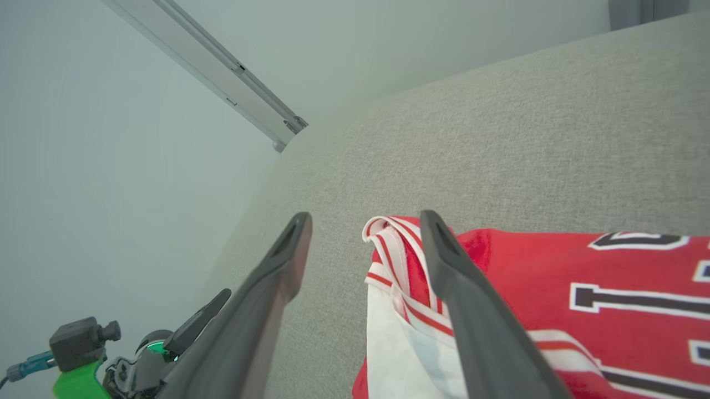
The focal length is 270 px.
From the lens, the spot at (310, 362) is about 0.270 m away.
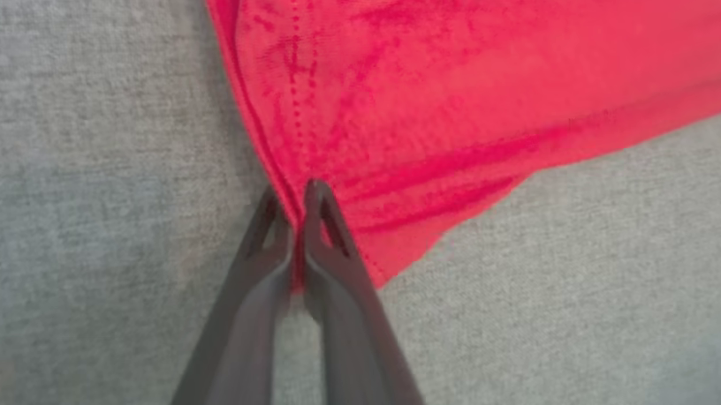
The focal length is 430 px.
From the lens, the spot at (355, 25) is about 0.102 m away.
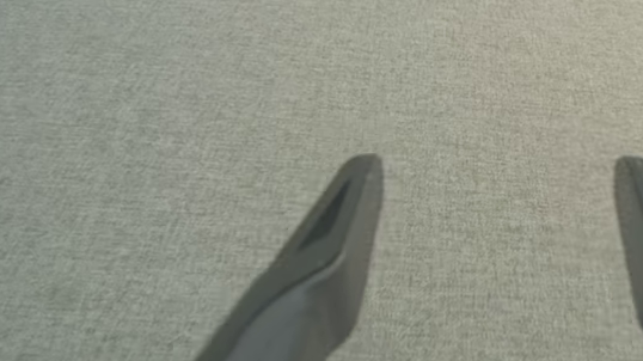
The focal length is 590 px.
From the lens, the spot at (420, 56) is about 0.241 m away.
